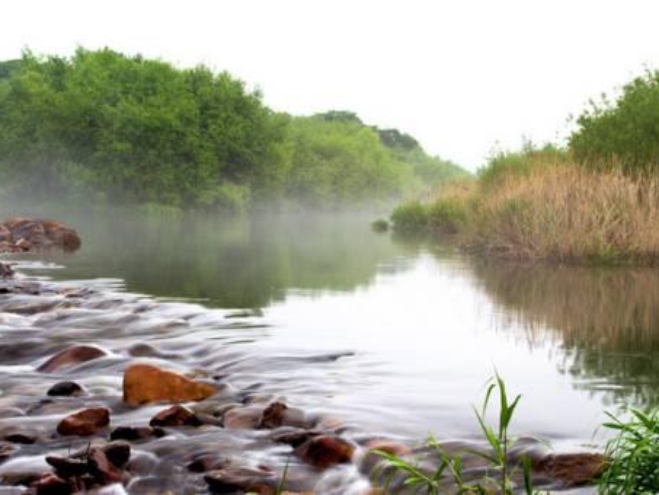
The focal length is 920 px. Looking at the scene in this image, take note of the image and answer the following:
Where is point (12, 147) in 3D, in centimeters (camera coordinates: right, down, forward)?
(-2477, -778, 7132)

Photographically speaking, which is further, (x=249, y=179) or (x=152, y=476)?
(x=249, y=179)

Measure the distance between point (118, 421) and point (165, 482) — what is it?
5.43 ft

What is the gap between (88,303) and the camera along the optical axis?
1527 cm

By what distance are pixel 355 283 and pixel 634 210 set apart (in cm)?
765

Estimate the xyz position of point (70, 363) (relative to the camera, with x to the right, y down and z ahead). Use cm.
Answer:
(-292, 130, 1031)

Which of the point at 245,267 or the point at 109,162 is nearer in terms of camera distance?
the point at 245,267

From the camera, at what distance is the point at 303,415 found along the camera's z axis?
793 centimetres

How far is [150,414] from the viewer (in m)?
8.07

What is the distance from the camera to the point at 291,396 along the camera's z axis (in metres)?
8.77

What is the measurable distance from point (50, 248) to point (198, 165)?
1534 inches

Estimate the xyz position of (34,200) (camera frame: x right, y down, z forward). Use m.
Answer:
(-23.39, -3.74, 72.33)

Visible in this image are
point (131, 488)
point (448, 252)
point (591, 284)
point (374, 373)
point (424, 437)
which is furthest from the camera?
point (448, 252)

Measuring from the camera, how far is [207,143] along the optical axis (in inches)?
2729

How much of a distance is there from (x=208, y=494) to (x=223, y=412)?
76.8 inches

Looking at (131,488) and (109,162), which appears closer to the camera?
(131,488)

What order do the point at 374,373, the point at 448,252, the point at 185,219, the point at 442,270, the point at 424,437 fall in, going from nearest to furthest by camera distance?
the point at 424,437 → the point at 374,373 → the point at 442,270 → the point at 448,252 → the point at 185,219

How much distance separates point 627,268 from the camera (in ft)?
71.9

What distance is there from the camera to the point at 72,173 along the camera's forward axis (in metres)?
67.2

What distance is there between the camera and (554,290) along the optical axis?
1799 cm

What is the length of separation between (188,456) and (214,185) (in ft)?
210

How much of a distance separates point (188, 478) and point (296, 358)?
442cm

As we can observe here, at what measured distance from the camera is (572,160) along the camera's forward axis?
105 feet
